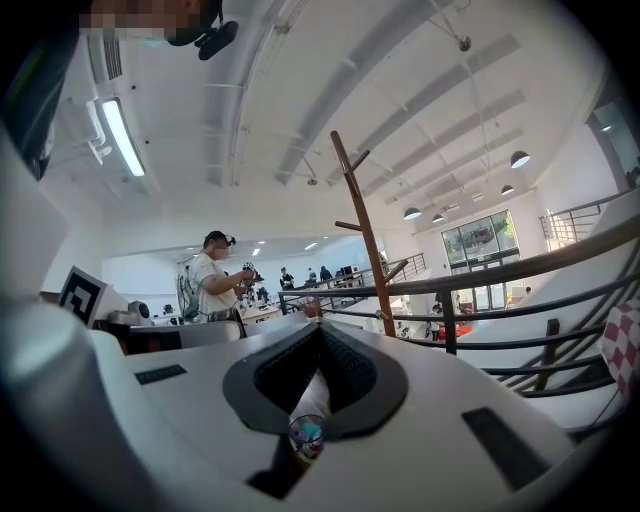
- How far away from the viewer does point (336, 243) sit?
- Point (336, 243) sits about 5465 millimeters away.
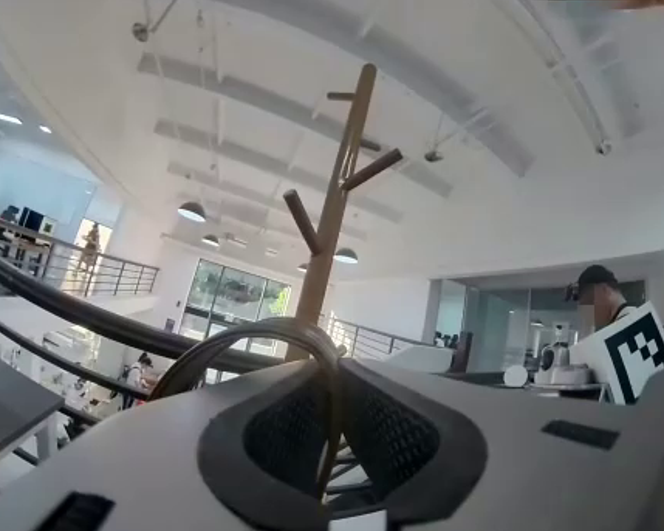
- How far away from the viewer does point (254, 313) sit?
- Point (254, 313) sits about 7279 millimeters away.
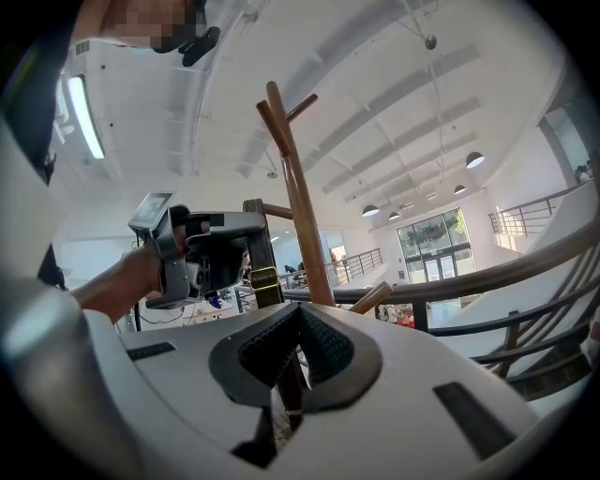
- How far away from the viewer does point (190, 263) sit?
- Point (190, 263) sits about 146 millimeters away.
